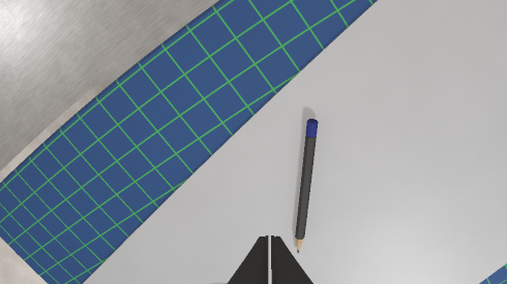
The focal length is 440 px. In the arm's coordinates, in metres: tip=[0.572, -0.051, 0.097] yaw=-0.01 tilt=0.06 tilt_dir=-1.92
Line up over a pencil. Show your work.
Pencil: at (305, 181)
Where the gripper would land: (274, 89)
Error right in the image ~ 0.027 m
Error up in the image ~ -0.078 m
Image right, in the arm's axes = (cos(yaw), sin(yaw)) = (cos(-0.01), sin(-0.01)) = (1.000, -0.010)
Image up, in the arm's axes = (-sin(yaw), cos(yaw)) = (0.010, 1.000)
Move = error right * image right + error up * image up = 0.027 * (1.000, -0.010) + (-0.078) * (0.010, 1.000) = (0.026, -0.078) m
Target = tip + move = (0.572, -0.051) + (0.026, -0.078) = (0.598, -0.129) m
Length of the move = sqrt(0.026**2 + (-0.078)**2) = 0.082 m
Lined up before the move (within 0.02 m)? 0.082 >= 0.02, so no
